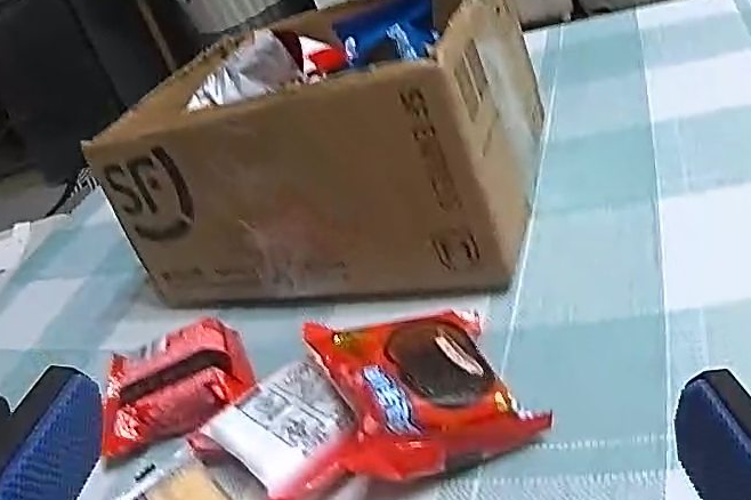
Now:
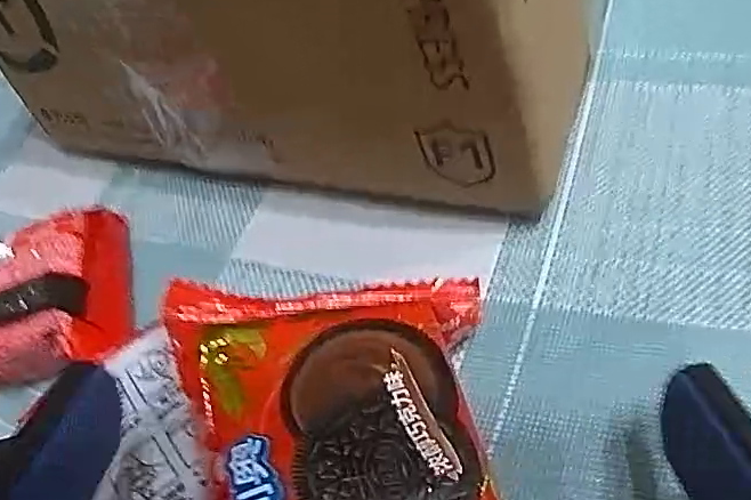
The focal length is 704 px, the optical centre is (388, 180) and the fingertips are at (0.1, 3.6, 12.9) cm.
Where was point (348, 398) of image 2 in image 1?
[422, 350]
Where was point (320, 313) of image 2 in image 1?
[398, 322]
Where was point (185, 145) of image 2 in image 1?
[281, 280]
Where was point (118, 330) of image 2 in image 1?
[248, 384]
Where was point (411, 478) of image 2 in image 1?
[461, 380]
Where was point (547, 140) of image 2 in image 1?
[506, 239]
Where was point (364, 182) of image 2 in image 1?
[403, 283]
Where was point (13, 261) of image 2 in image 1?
[170, 350]
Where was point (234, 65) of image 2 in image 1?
[325, 214]
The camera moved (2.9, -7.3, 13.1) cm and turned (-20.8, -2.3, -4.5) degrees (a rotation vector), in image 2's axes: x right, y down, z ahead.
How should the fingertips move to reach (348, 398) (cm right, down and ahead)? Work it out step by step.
Same point in image 1: (422, 350)
Lens distortion: small
Without the rotation = (422, 350) rotated by (20.8, 2.3, 4.5) degrees = (446, 94)
Shift in y = 94 - 398 = -304 px
Pixels from centre = 94 - 180 = -86 px
Depth = (focal length × move down - pixels from centre × move ahead) / shift = (704 × (-7.3) - (-86) × 13.1) / (-304) = (-5139.2 - (-1126.6)) / (-304) = -4012.6 / (-304) = 13.2 cm
Right of the camera = (x - centre x) × depth / focal length = (348 - 388) × 13.2 / 704 = -0.8 cm
Down from the camera = (y - centre y) × depth / focal length = (398 - 180) × 13.2 / 704 = 4.1 cm
Offset = (right, down, depth) - fingertips = (-0.8, 4.1, 13.2) - (0.1, 3.6, 12.9) = (-0.9, 0.5, 0.3) cm
Would the fingertips close on that exact spot? yes
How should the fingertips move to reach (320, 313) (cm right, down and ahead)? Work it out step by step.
Same point in image 1: (398, 322)
Lens distortion: small
Without the rotation = (398, 322) rotated by (20.8, 2.3, 4.5) degrees = (425, 65)
Shift in y = 65 - 313 = -248 px
Pixels from centre = 65 - 180 = -115 px
Depth = (focal length × move down - pixels from centre × move ahead) / shift = (704 × (-7.3) - (-115) × 13.1) / (-248) = (-5139.2 - (-1506.5)) / (-248) = -3632.7 / (-248) = 14.6 cm
Right of the camera = (x - centre x) × depth / focal length = (320 - 388) × 14.6 / 704 = -1.4 cm
Down from the camera = (y - centre y) × depth / focal length = (313 - 180) × 14.6 / 704 = 2.8 cm
Offset = (right, down, depth) - fingertips = (-1.4, 2.8, 14.6) - (0.1, 3.6, 12.9) = (-1.5, -0.8, 1.7) cm
Would the fingertips close on that exact spot? no
